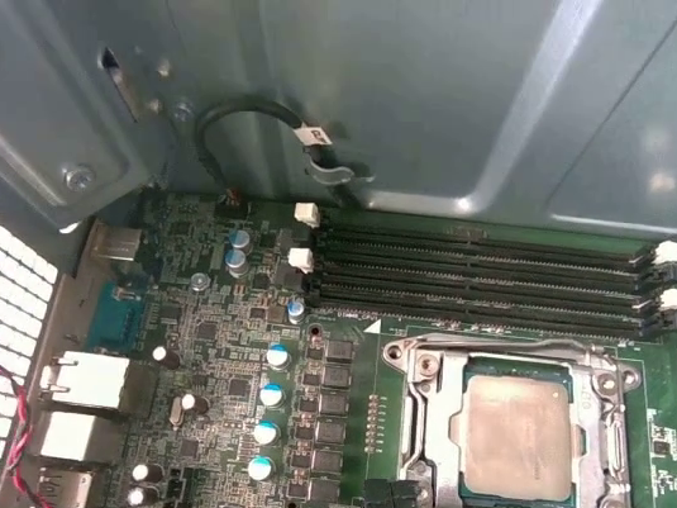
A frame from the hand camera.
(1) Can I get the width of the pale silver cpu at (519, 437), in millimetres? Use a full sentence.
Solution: The real-world width of the pale silver cpu at (519, 437) is close to 44 mm.
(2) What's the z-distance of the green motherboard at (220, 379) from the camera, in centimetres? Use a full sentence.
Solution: Along the camera's viewing axis, the green motherboard at (220, 379) is 19.4 cm out.
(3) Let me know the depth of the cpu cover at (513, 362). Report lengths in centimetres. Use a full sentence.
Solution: Seen from the camera, the cpu cover at (513, 362) lies at a depth of 19.7 cm.
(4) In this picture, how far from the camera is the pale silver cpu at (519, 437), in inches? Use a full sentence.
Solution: The estimated depth of the pale silver cpu at (519, 437) from the camera is 7.2 in.
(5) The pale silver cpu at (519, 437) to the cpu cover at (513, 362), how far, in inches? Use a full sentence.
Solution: distance from the pale silver cpu at (519, 437) to the cpu cover at (513, 362) is roughly 1.2 in
